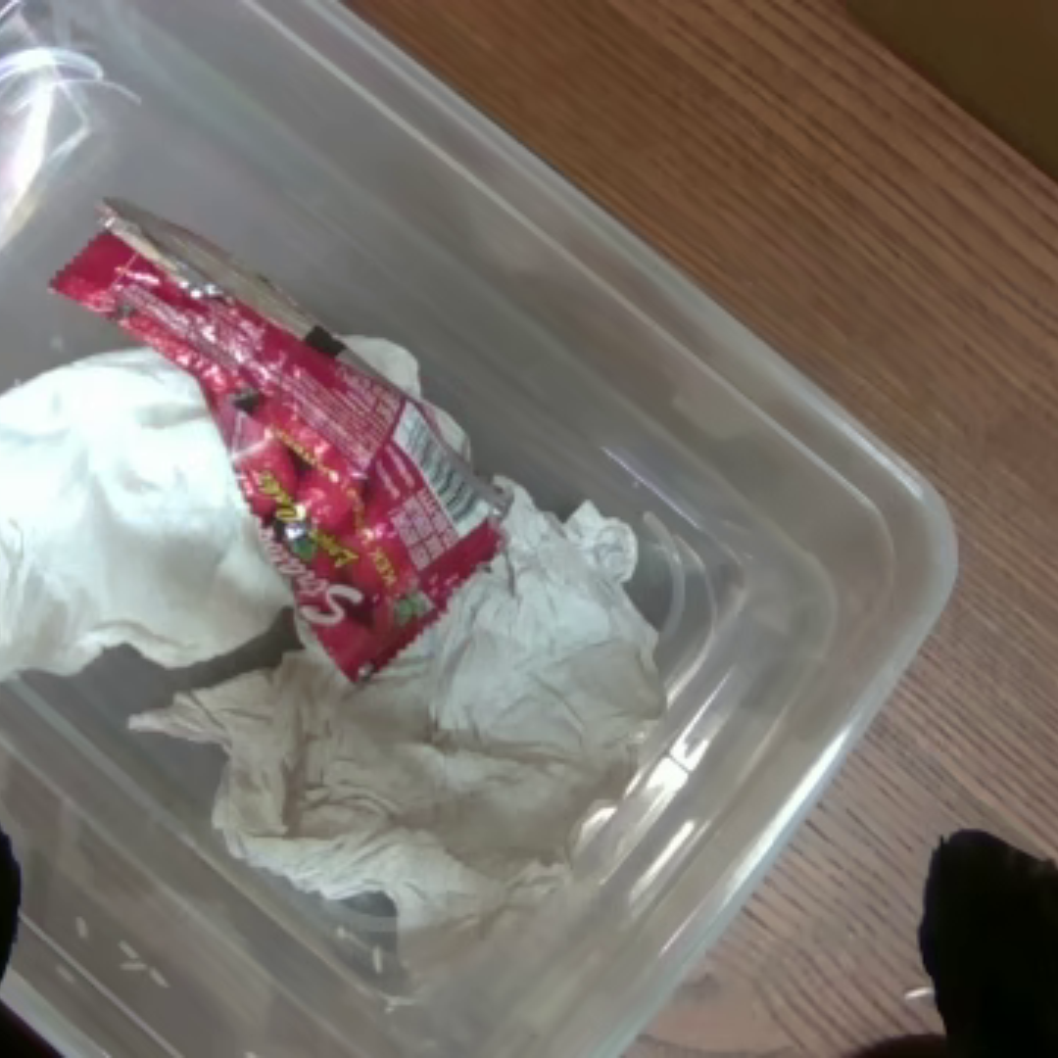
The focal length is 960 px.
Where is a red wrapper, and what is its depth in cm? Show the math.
Location: (374, 509)
Edge pixels: (127, 208), (439, 610)
Span in pixels = √((439 - 127)² + (610 - 208)²) = 509 px
Real span ≈ 12.9 cm
Distance from the camera = focal length · real span / span in pixels = 960 · 12.9 / 509 = 24.3 cm
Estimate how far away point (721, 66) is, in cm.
30.4
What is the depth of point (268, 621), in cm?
26.6
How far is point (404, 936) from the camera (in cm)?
26.2
